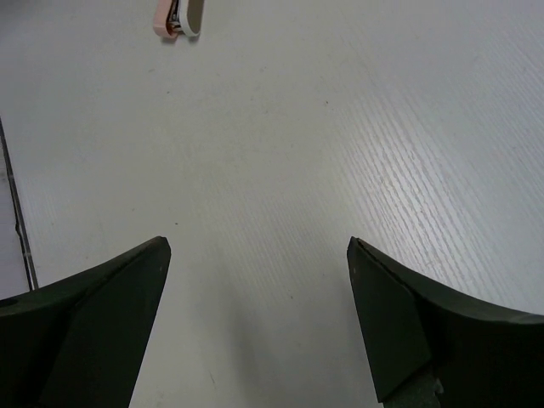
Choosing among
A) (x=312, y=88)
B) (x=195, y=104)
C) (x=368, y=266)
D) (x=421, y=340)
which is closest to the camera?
(x=421, y=340)

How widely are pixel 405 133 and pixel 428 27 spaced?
90mm

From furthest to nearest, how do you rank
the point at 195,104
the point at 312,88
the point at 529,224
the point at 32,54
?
the point at 32,54 > the point at 195,104 > the point at 312,88 > the point at 529,224

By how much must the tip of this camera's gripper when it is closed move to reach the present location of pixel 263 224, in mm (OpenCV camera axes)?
(-1, -3, 133)

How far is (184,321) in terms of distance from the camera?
291 mm

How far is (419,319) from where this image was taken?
0.08 metres

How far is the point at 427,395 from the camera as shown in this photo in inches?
3.07

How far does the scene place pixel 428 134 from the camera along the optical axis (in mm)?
255

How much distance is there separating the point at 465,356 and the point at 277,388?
23.2cm

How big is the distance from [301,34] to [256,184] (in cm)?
14.2

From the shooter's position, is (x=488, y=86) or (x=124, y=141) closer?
(x=488, y=86)

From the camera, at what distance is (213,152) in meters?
0.31

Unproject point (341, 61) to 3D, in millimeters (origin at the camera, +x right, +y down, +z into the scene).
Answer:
(59, -126, 283)

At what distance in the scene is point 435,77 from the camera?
259mm

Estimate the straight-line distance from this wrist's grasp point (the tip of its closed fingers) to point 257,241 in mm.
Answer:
133

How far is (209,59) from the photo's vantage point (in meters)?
0.32

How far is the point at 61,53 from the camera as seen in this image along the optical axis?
15.05 inches

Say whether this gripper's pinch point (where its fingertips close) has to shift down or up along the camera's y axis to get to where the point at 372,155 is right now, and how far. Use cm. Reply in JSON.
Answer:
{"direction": "up", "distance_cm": 5.9}

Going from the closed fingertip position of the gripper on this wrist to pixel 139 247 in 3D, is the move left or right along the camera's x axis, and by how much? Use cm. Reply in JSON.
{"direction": "left", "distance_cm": 4.5}

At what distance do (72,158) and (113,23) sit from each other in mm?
157

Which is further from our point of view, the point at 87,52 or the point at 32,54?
the point at 32,54

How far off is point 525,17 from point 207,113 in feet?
0.87

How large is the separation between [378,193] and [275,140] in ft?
0.32

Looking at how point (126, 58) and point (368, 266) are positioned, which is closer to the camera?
point (368, 266)

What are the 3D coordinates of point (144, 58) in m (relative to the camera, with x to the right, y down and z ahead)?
(-0.134, -0.158, 0.346)

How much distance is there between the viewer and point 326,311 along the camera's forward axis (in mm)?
258

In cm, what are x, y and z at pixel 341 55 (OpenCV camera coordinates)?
(5.9, -13.2, 28.4)
